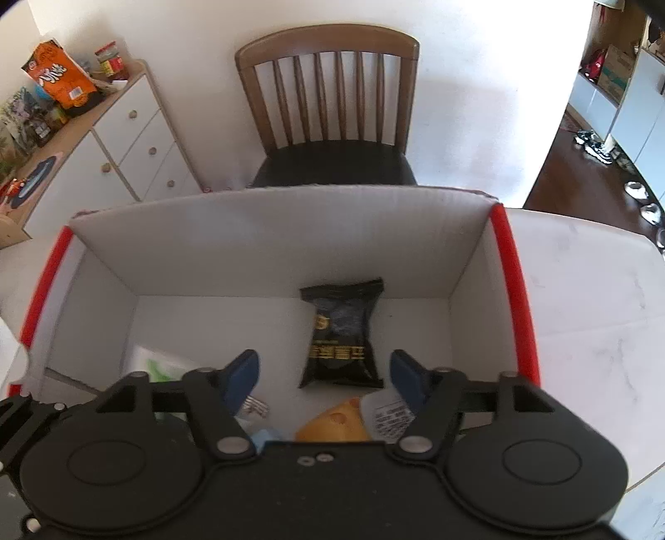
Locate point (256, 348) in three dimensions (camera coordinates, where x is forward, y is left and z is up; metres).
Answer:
(0.200, 0.052, -0.045)

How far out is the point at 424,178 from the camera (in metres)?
1.002

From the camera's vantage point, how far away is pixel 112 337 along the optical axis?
188 millimetres

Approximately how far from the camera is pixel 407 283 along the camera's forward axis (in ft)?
0.637

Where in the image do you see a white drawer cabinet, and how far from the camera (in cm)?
(125,146), 50.8 cm

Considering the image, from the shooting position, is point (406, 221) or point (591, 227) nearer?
point (406, 221)

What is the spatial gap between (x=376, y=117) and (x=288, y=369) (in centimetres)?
81.7

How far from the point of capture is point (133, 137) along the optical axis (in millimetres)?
532

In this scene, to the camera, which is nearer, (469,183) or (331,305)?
(331,305)

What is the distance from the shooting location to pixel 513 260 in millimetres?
112

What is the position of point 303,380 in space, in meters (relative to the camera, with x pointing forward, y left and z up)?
(0.178, 0.018, -0.059)

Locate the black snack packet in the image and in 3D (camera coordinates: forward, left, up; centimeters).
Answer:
[341, 332], at (17.6, -0.4, -2.9)

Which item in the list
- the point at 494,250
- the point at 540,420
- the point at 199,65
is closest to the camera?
the point at 540,420

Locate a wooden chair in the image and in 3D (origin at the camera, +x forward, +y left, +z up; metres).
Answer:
[339,163], at (0.807, -0.016, 0.326)

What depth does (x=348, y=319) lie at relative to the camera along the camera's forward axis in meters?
0.179

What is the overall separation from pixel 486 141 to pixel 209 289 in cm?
100.3

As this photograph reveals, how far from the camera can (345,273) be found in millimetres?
186

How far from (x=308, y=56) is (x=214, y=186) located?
49.3 centimetres

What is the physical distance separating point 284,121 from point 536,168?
0.934 metres

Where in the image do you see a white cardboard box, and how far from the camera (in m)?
(266, 241), 0.163 m

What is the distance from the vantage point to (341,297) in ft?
0.615
